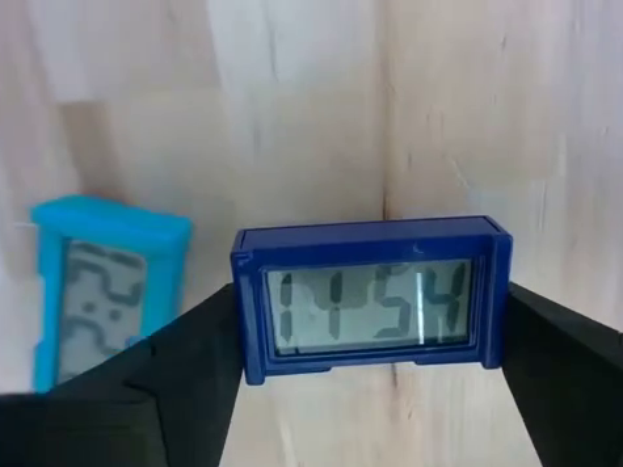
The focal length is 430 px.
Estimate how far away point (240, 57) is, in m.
0.111
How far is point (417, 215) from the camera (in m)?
0.122
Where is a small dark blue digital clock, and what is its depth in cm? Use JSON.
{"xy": [370, 301], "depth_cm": 9.8}
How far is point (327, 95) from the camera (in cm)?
11.3
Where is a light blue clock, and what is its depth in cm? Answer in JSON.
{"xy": [106, 291], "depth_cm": 11.4}
